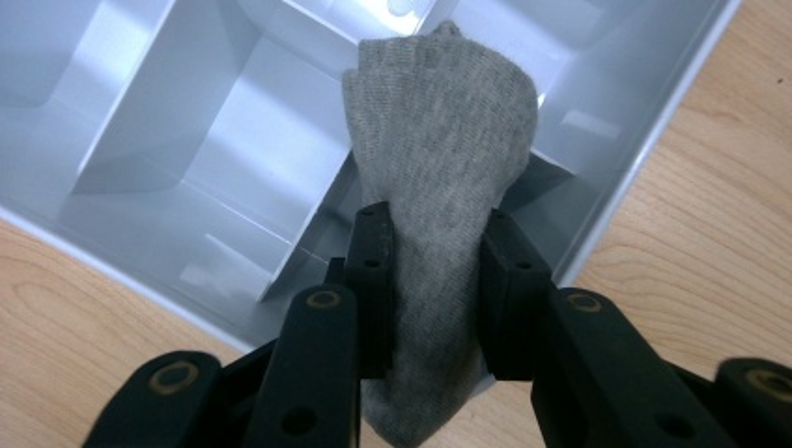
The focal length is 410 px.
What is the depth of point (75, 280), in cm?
17.1
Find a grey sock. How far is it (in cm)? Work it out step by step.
Location: (438, 98)
Edges: (436, 33), (458, 407)
Size in the image = √((458 - 436)² + (407 - 33)²) = 375 px
True size ≈ 8.1 cm
Distance from the camera = focal length × true size / size in the image = 410 × 8.1 / 375 = 8.9 cm
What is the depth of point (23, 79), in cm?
14.9
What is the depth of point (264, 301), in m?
0.116
